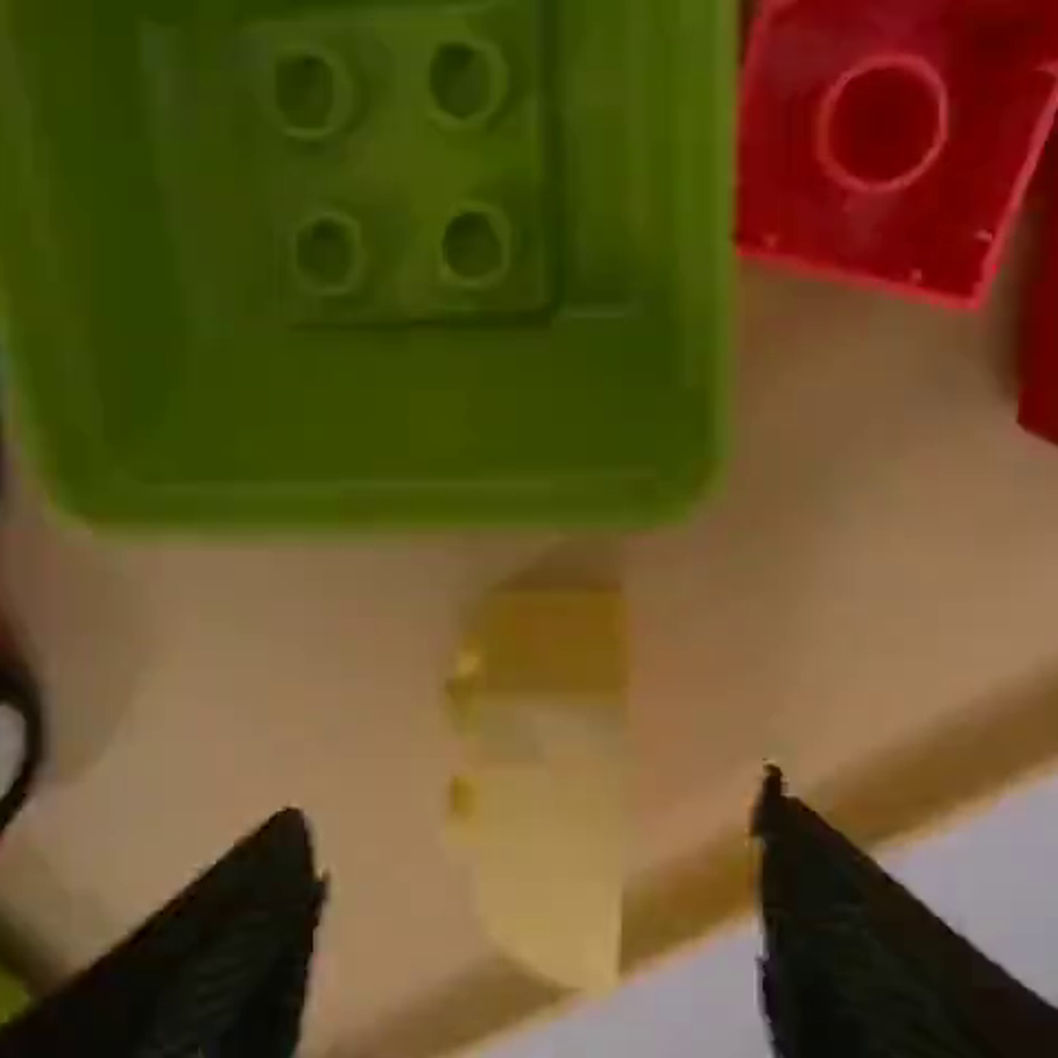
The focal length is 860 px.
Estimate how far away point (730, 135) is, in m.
0.069
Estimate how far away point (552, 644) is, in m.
0.118
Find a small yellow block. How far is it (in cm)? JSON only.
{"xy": [552, 772], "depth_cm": 10.9}
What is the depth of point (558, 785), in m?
0.110
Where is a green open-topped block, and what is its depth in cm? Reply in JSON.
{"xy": [404, 422], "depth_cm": 8.7}
